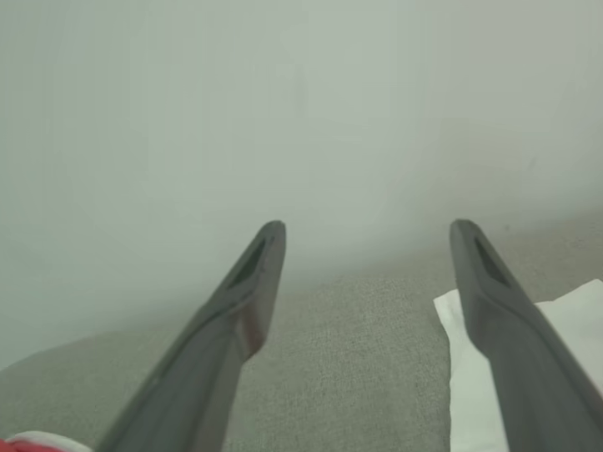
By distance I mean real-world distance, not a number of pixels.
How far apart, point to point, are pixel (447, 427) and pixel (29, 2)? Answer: 45.2 centimeters.
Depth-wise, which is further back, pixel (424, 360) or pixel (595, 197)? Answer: Pixel (595, 197).
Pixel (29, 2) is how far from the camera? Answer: 35.9 centimeters.
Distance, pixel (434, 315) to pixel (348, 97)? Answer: 23.4 centimeters.
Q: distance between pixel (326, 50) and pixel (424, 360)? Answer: 29.4 centimeters.
